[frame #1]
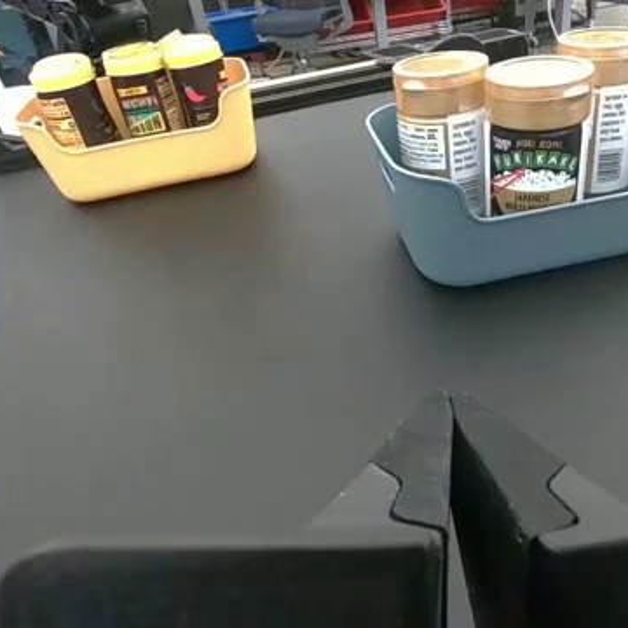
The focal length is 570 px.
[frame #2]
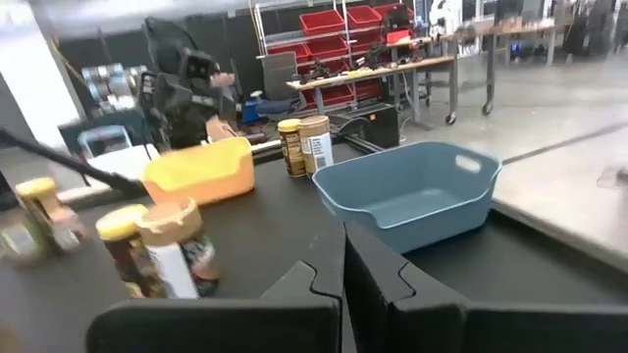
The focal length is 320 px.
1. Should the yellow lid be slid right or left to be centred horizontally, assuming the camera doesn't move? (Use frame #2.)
Right.
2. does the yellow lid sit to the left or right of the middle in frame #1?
Left.
